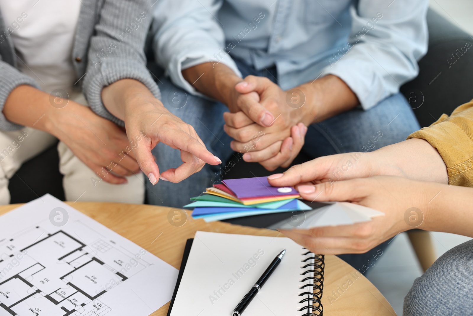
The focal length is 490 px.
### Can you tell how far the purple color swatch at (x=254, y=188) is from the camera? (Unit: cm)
57.2cm

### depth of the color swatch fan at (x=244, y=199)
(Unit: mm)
529mm

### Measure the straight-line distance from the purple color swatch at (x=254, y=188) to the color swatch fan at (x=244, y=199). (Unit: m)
0.045m

